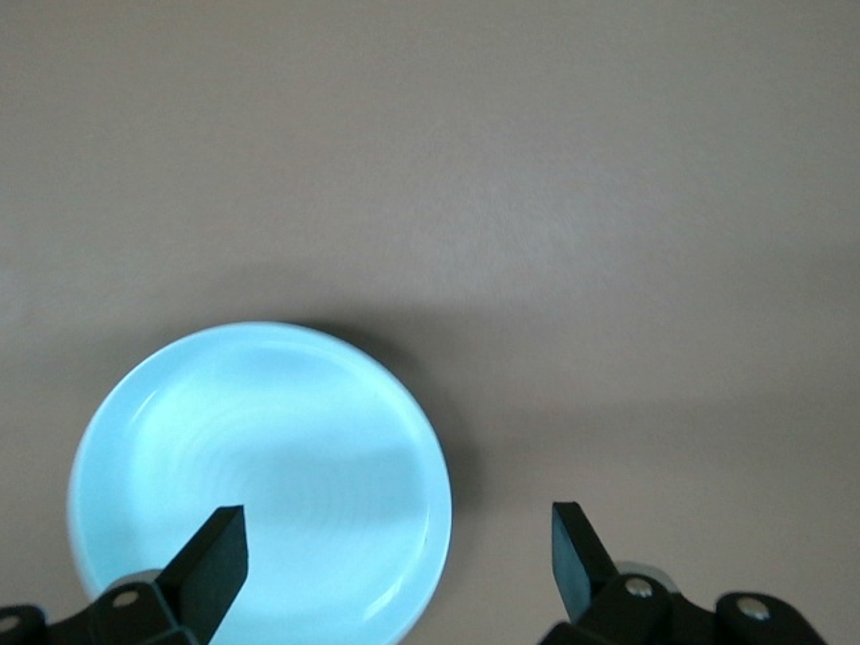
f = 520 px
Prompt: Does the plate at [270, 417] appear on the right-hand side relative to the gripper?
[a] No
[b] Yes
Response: [a]

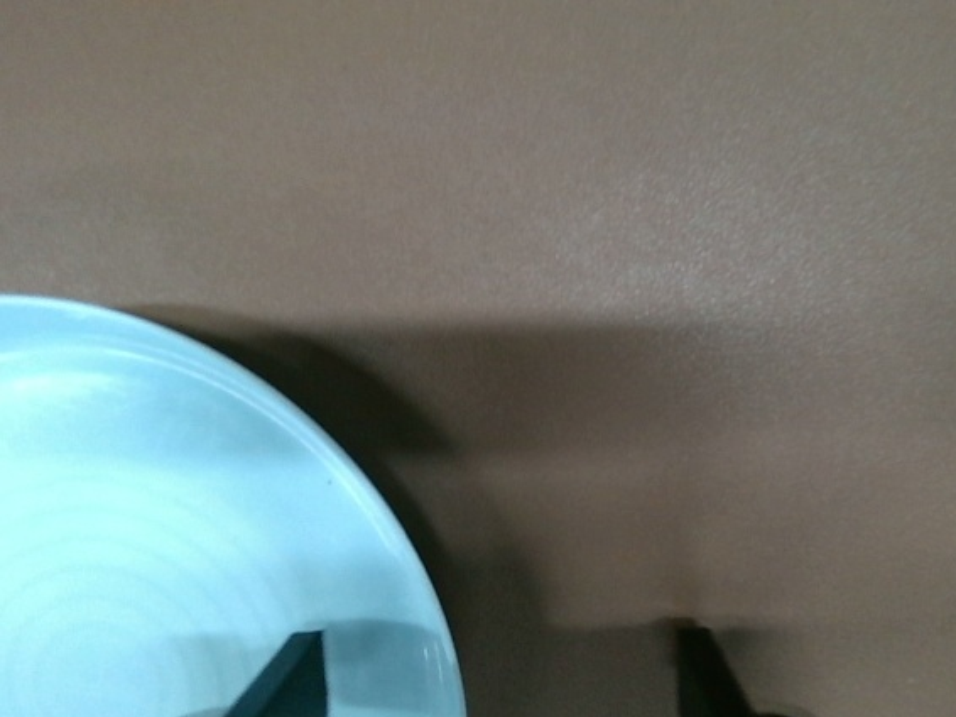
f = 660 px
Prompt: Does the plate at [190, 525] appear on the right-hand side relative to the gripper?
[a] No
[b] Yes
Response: [a]

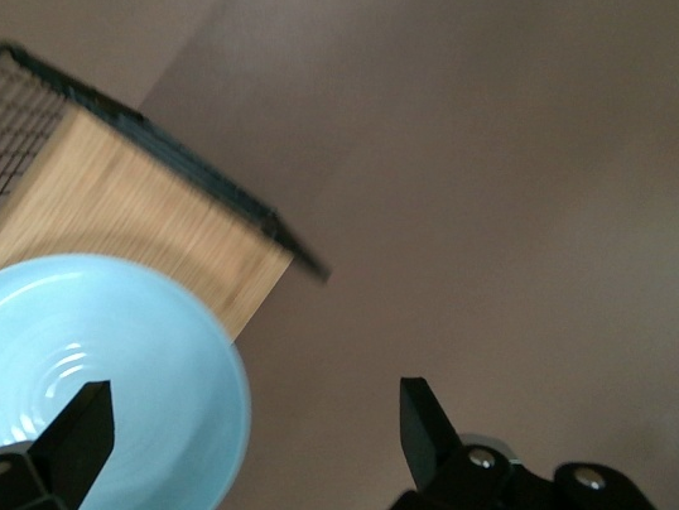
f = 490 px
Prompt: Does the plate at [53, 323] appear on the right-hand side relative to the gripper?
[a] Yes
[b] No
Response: [b]

